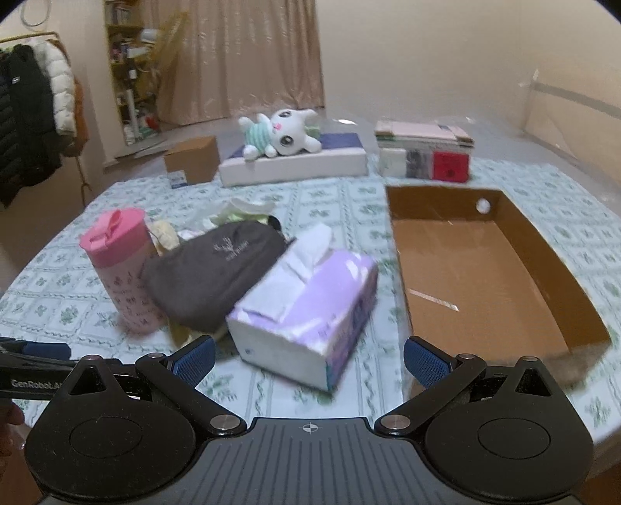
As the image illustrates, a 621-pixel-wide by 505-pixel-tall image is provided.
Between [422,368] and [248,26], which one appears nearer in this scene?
[422,368]

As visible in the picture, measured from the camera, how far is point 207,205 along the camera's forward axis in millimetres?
602

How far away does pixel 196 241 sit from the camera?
0.316 m

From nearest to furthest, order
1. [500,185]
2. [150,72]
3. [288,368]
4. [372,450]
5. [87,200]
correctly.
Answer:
[372,450] < [288,368] < [500,185] < [87,200] < [150,72]

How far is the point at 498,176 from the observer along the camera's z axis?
2.054ft

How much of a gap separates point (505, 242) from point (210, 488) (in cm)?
49.4

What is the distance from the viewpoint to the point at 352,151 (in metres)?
0.637

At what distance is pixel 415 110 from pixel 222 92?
1476 millimetres

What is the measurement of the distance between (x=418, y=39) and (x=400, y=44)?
0.111 meters

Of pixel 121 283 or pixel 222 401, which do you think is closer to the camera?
pixel 222 401

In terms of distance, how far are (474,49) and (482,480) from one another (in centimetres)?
179.1

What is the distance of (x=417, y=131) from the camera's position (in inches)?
24.25

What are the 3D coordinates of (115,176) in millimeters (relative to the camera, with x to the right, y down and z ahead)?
(-1288, -614, 1545)

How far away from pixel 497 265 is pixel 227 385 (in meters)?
0.379

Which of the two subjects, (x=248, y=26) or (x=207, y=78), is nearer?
(x=248, y=26)

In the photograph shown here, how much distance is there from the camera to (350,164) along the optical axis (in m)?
0.635

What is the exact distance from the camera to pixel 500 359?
0.792ft

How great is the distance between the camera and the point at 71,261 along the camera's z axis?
48.5 centimetres

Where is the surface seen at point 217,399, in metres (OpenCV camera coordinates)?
(-0.087, 0.124, 0.248)

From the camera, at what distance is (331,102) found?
1.321 m

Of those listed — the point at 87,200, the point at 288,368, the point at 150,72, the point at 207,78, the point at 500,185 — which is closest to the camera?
the point at 288,368

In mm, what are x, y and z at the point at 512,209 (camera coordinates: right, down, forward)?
(322, -93, 372)

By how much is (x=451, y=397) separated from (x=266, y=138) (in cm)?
67.8
